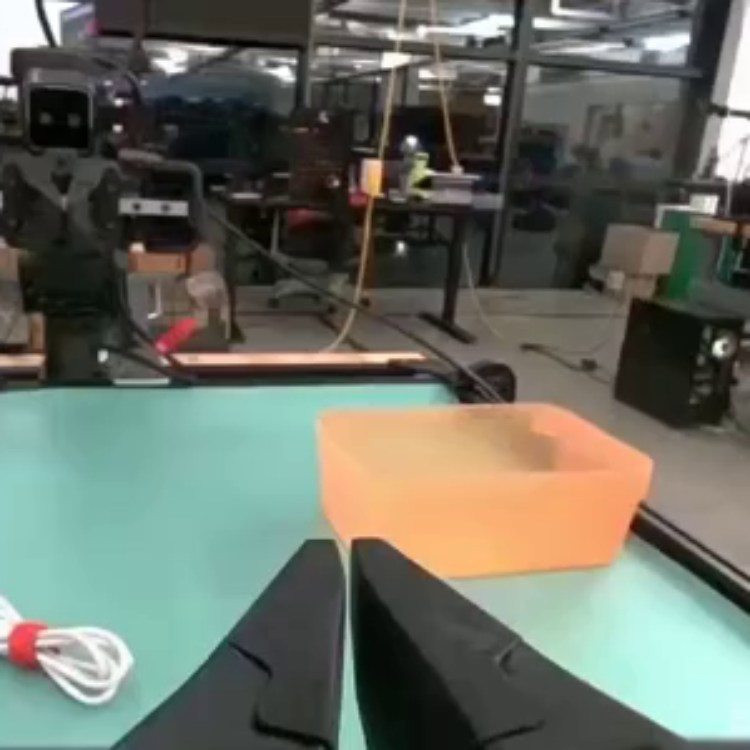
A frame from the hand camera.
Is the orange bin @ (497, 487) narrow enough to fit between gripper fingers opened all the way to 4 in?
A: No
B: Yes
A
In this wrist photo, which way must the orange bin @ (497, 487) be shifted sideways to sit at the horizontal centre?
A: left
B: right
A
